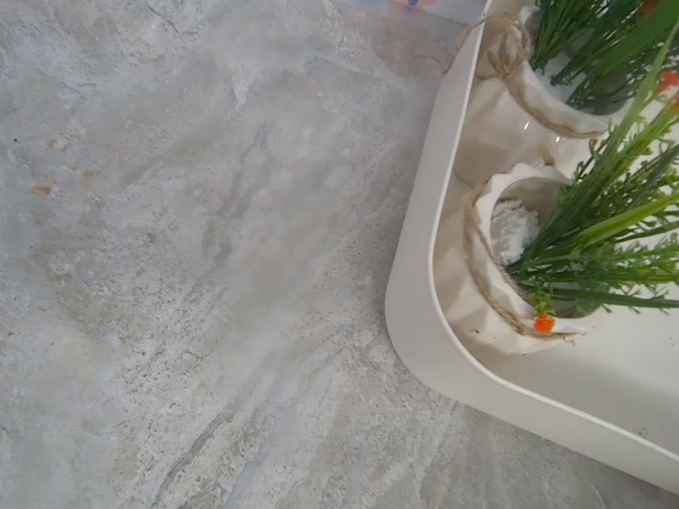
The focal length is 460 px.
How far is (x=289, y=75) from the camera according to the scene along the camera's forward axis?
326 millimetres

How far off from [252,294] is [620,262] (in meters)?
0.182

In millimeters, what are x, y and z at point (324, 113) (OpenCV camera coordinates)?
(-12, -91, 325)

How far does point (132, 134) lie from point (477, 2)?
30.6 cm

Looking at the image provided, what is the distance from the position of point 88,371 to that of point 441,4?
38.2 cm

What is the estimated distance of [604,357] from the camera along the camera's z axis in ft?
1.069

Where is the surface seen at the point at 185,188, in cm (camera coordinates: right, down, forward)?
(-9.4, -3.7, 27.2)

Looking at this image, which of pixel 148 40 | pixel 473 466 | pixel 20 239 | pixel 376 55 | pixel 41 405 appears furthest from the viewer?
pixel 376 55

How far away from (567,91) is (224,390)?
0.263 metres

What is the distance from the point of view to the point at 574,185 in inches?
9.14

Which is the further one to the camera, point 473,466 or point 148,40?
point 148,40

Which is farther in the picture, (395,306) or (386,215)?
(386,215)

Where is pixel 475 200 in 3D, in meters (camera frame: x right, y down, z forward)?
(0.066, -0.024, 0.234)

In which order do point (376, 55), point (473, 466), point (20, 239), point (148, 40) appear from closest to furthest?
point (20, 239) → point (473, 466) → point (148, 40) → point (376, 55)

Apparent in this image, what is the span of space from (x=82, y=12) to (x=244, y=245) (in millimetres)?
179

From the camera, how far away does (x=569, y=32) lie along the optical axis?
0.277 meters

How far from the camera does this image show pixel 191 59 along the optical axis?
0.304 metres

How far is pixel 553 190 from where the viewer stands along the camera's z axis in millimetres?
252

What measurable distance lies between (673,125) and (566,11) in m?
0.087

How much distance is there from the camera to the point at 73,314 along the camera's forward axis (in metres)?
0.228

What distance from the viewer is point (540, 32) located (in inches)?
11.28

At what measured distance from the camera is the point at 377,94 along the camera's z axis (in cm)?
34.6

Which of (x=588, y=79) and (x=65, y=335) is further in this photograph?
(x=588, y=79)
